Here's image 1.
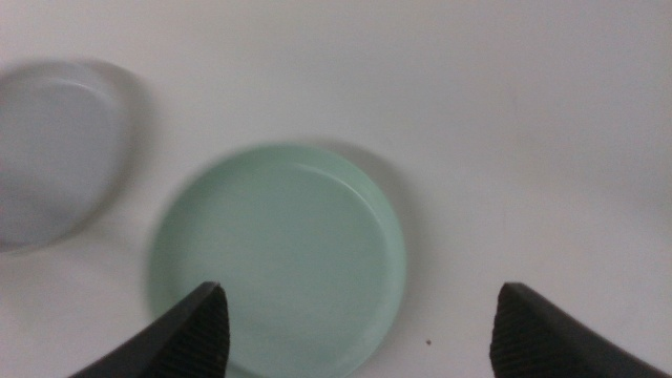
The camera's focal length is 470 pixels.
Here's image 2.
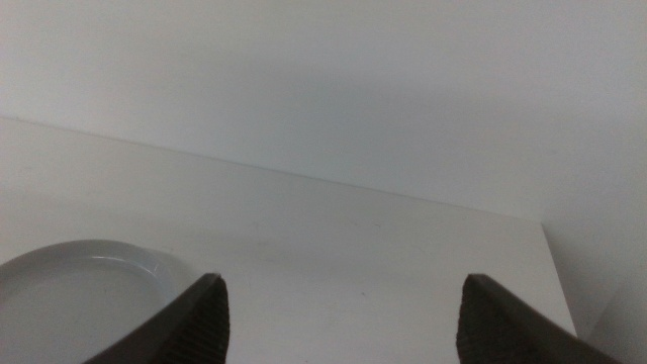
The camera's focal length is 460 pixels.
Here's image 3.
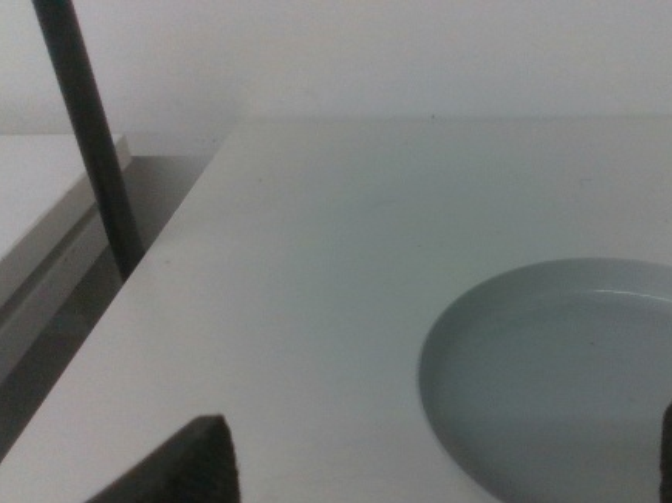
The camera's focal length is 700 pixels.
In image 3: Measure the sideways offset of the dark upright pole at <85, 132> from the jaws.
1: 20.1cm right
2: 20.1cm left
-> 2: 20.1cm left
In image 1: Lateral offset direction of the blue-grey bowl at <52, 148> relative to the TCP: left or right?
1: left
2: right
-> 1: left
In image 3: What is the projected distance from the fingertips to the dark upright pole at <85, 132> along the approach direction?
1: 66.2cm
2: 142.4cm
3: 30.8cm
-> 3: 30.8cm
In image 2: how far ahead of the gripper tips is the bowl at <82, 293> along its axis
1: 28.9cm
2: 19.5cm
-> 1: 28.9cm
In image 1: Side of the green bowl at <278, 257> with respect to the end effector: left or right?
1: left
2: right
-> 1: left
